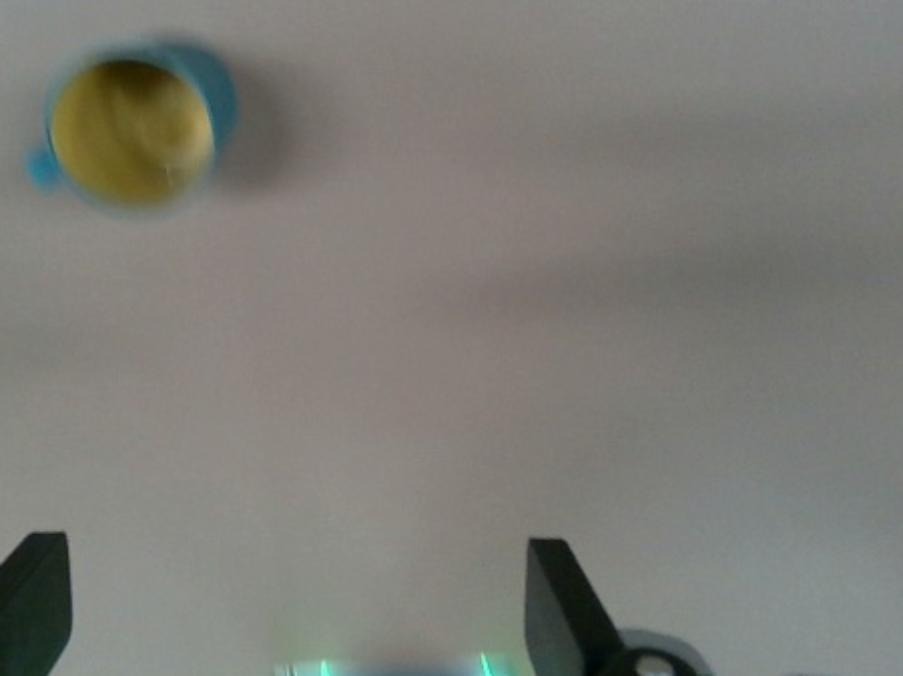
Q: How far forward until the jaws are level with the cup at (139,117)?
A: around 31.6 cm
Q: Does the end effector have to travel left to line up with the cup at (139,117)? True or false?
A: true
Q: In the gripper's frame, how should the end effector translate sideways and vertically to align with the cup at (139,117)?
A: left: 11.6 cm, up: 11.7 cm
